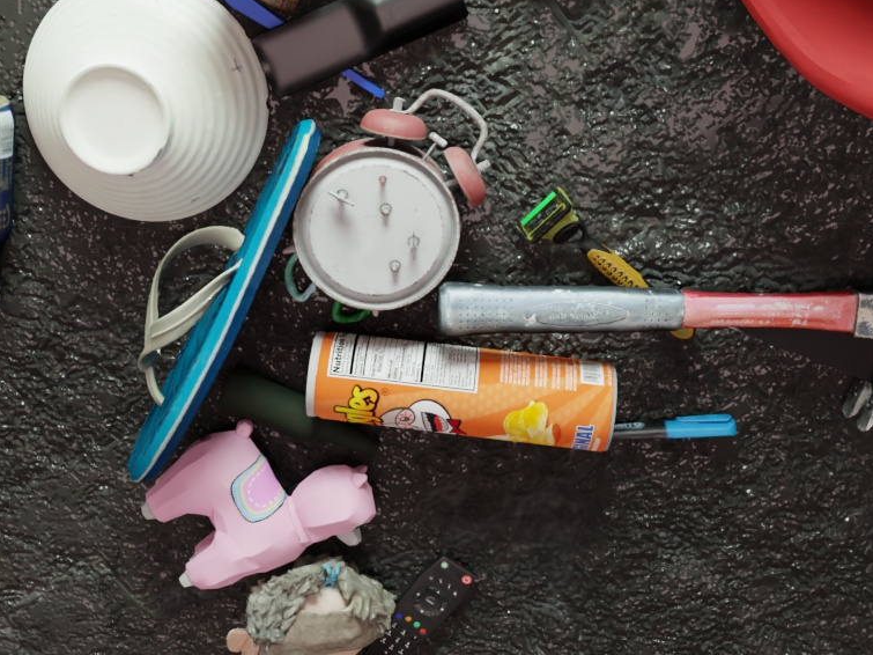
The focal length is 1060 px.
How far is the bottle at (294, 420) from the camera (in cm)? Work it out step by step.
Edges: (223, 385), (377, 444)
Actual size across the line of sight ≈ 12.4 cm
Size in pixels = √((377 - 223)² + (444 - 385)²) = 165 px
Depth = focal length · actual size / size in pixels = 1060 · 12.4 / 165 = 79.7 cm
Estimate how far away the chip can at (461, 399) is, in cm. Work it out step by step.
Edges: (306, 372), (615, 409)
Actual size across the line of sight ≈ 22.1 cm
Size in pixels = √((615 - 306)² + (409 - 372)²) = 311 px
Depth = focal length · actual size / size in pixels = 1060 · 22.1 / 311 = 75.3 cm
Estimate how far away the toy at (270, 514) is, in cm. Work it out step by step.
Edges: (180, 576), (375, 514)
Actual size across the line of sight ≈ 15.4 cm
Size in pixels = √((375 - 180)² + (576 - 514)²) = 205 px
Depth = focal length · actual size / size in pixels = 1060 · 15.4 / 205 = 79.6 cm
